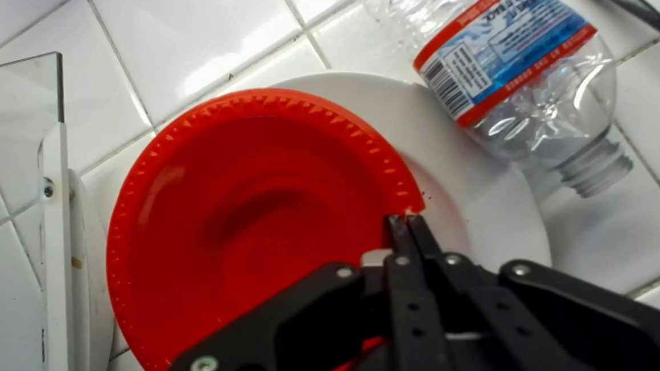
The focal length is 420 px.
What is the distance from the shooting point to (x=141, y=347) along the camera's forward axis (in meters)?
0.187

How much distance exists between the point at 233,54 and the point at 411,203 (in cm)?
15.2

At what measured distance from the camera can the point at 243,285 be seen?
8.94 inches

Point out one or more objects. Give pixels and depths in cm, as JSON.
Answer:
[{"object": "red-and-blue label", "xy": [502, 51], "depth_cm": 17.5}, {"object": "small screw", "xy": [48, 192], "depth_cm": 22.9}, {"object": "white plate", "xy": [504, 216], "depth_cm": 20.5}, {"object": "bench", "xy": [180, 35], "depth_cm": 26.7}, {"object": "smooth white bar", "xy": [58, 256], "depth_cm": 22.0}, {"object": "red bowl", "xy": [260, 222], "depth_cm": 22.8}]

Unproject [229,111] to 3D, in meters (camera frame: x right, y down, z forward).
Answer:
(-0.046, -0.034, 0.190)

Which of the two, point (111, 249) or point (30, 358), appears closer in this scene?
point (111, 249)

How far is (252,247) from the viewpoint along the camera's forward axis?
0.229m

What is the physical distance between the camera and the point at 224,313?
221 mm

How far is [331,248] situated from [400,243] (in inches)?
3.38

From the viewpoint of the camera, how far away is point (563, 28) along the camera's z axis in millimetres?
171

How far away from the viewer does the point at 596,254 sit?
209 millimetres

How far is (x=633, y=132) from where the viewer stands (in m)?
0.214

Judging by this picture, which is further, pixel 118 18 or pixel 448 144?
pixel 118 18

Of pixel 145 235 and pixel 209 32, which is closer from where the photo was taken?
pixel 145 235

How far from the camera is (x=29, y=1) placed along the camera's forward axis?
29.1cm

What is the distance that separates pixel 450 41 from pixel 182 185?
0.462ft

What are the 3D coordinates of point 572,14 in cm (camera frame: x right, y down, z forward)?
(10.0, -7.0, 17.2)

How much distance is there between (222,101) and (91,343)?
0.511 ft
